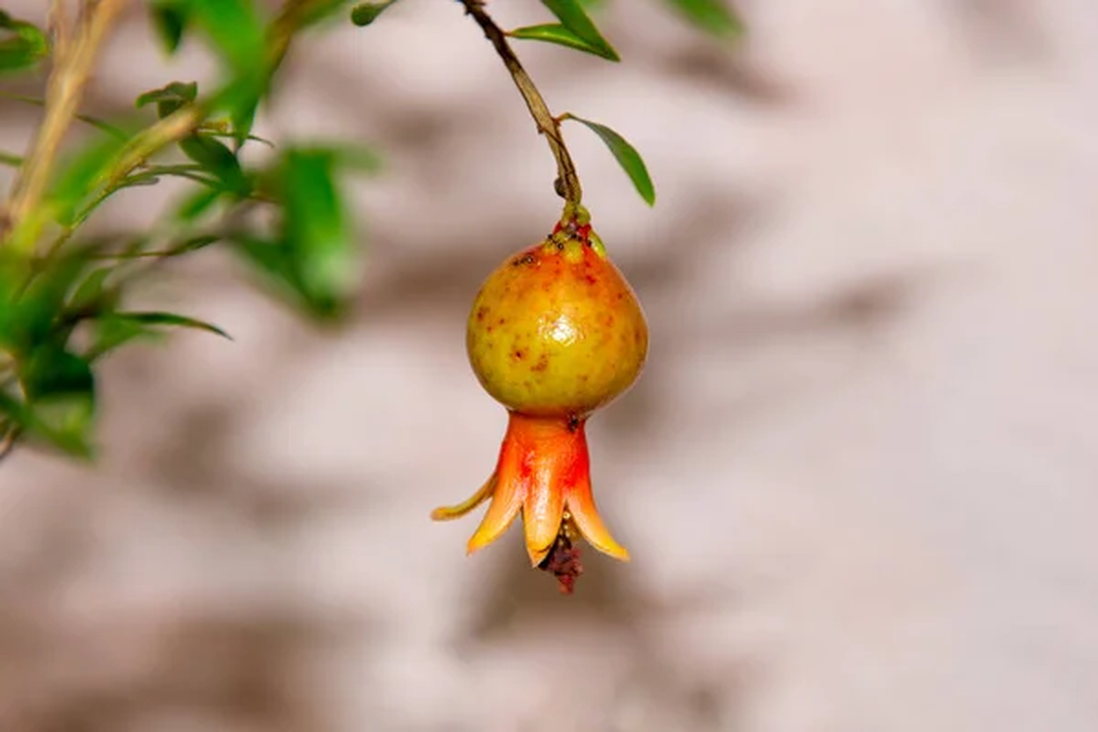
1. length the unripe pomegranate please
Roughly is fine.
Somewhere around 53mm.
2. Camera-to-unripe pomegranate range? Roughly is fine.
It's 285mm away.
